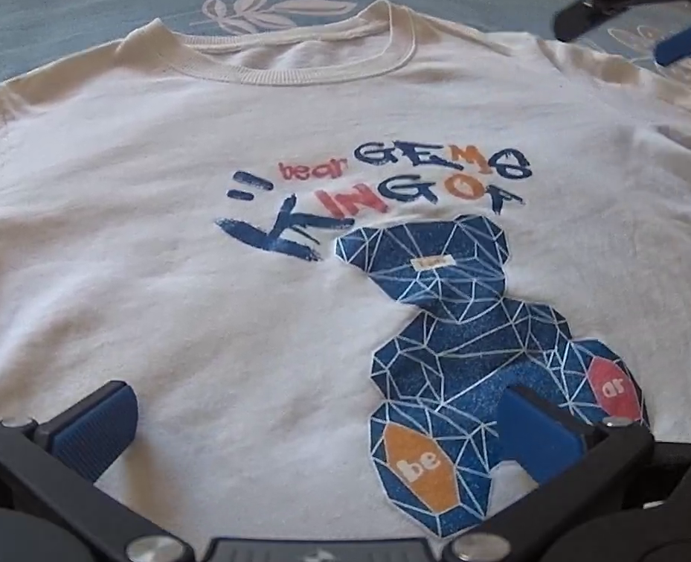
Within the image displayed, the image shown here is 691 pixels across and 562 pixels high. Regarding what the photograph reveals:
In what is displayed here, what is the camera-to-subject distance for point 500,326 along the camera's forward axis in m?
0.187

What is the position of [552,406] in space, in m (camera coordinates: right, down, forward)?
(0.050, 0.030, 0.124)

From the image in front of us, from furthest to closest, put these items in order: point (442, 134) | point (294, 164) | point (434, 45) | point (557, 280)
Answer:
point (434, 45), point (442, 134), point (294, 164), point (557, 280)

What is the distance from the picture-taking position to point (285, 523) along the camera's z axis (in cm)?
13.3

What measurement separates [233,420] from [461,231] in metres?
0.119

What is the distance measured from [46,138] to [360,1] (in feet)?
0.874

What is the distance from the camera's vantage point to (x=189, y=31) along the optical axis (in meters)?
0.333

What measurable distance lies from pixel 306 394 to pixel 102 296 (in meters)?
0.078

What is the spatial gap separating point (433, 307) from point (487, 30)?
0.297m

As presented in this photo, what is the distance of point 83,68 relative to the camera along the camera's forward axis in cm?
27.7

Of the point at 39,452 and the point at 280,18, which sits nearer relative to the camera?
the point at 39,452

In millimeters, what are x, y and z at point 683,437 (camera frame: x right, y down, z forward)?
(120, 56, 164)

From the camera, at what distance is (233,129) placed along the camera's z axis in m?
0.251

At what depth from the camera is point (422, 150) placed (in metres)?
0.254

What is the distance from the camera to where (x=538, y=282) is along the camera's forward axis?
0.668 ft

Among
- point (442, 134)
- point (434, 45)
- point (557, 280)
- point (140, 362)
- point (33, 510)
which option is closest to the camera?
point (33, 510)

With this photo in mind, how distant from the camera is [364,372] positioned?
16.8 centimetres

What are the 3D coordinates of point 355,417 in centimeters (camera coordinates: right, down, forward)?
(0.3, 3.9, 15.7)

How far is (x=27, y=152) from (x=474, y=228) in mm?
204

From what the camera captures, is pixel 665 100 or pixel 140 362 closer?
pixel 140 362

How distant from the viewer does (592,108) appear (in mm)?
306

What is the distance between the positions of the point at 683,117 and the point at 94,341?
382 millimetres

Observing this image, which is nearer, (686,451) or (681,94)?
(686,451)
